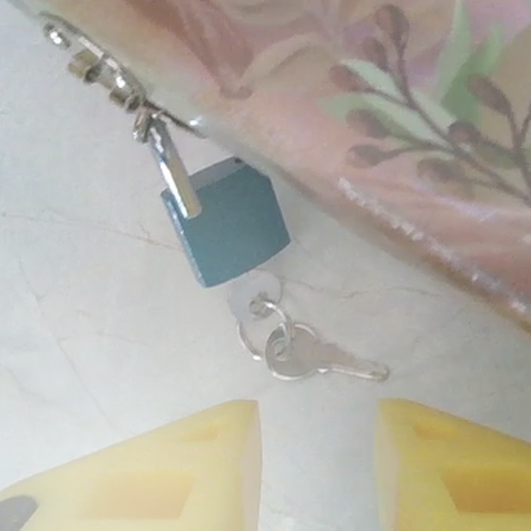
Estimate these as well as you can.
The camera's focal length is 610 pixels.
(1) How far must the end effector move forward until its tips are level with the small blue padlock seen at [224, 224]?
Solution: 5.4 cm ahead.
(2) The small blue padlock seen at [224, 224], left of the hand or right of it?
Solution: I'd say left.
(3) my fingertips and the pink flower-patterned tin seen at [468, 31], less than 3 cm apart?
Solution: no
